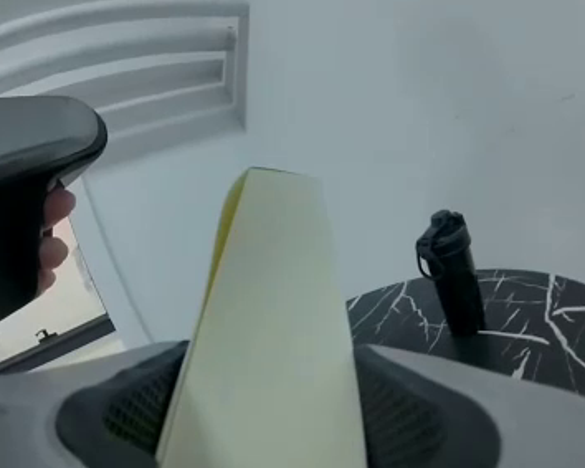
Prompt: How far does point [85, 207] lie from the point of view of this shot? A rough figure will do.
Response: about 90cm

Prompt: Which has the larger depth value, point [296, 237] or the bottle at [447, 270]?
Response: the bottle at [447, 270]

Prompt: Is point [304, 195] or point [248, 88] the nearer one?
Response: point [304, 195]

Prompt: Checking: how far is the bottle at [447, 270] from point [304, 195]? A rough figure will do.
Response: about 32cm

